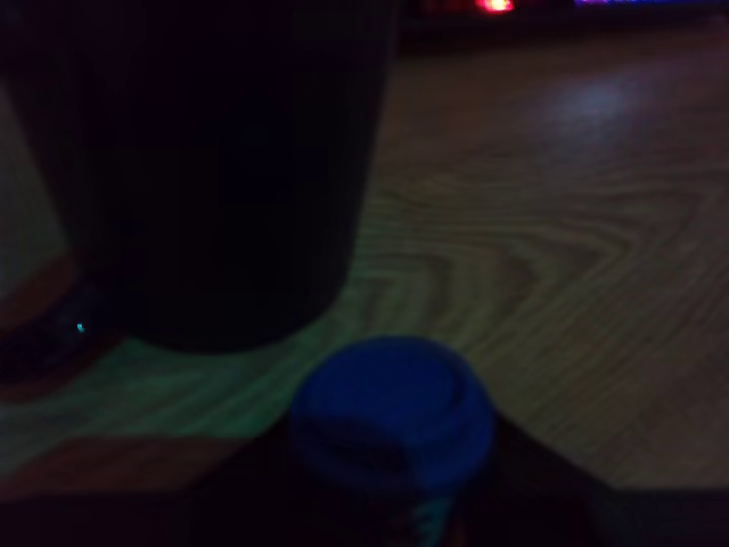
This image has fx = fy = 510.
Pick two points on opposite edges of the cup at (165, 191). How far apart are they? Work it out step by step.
Actual span ≈ 6.9 cm
Endpoints: (48, 191), (363, 191)
Span in pixels = 363 - 48 = 315 px
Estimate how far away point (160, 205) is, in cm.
9.9
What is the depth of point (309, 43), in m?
0.08
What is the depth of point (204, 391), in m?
0.13
